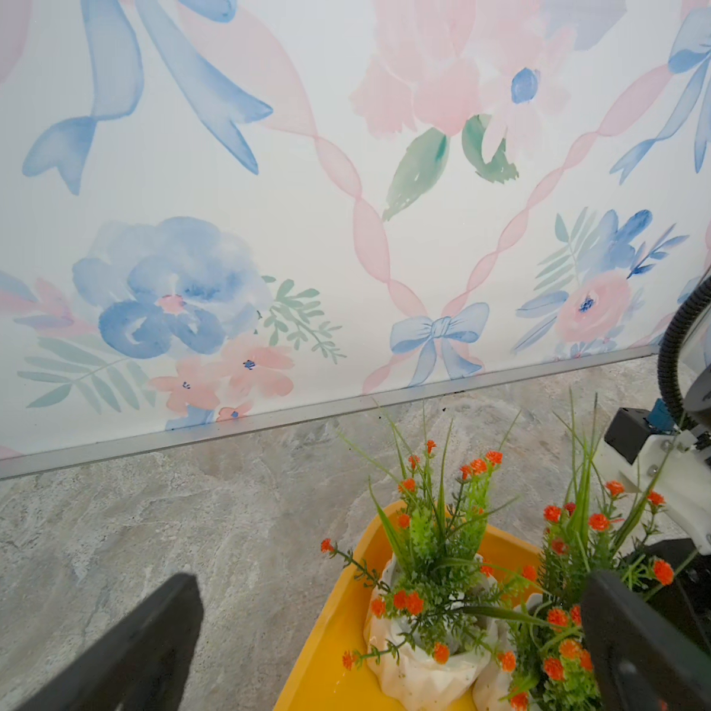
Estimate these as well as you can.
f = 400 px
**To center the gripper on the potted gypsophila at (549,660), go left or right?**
Right

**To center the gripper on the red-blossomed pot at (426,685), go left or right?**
Right

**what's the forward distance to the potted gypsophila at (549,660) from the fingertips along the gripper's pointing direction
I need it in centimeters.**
Approx. 5.4 centimeters

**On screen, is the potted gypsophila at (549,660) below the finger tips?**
Yes

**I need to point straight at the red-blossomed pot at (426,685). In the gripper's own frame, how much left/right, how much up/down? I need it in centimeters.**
Right 2.1 centimeters, down 19.6 centimeters

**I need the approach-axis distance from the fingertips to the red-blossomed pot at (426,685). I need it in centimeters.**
Approx. 7.6 centimeters

